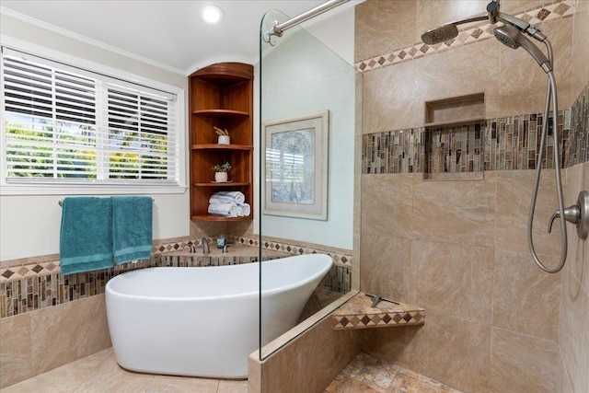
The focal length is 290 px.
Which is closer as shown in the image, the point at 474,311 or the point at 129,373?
the point at 474,311

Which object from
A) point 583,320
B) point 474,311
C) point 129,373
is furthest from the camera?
point 129,373

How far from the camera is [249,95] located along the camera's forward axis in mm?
2795

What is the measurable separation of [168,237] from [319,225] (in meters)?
1.55

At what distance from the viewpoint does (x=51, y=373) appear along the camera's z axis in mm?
1903

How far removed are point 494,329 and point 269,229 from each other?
1.34m

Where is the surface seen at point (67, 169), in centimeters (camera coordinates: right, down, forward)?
(-163, -19, 205)

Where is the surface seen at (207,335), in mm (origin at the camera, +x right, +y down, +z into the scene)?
(-534, 854, 1760)

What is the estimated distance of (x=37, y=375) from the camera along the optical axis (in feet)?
6.13

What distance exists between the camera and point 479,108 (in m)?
1.62

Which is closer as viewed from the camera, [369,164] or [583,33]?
[583,33]

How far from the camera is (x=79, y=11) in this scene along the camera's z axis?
1.88m

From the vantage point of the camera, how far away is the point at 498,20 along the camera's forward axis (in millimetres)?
1228

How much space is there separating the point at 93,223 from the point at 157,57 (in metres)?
1.45

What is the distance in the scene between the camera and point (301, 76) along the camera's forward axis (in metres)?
1.61

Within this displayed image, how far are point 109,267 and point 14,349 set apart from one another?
2.19ft

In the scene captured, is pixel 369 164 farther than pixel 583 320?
Yes

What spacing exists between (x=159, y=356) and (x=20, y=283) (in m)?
1.01

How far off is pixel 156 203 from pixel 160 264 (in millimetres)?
536

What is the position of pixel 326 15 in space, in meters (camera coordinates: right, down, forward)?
(0.24, -1.35, 2.13)

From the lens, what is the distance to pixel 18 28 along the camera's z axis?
71.3 inches

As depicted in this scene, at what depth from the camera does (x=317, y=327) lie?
1.64 metres

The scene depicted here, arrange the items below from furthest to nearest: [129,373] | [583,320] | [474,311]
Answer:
[129,373] → [474,311] → [583,320]
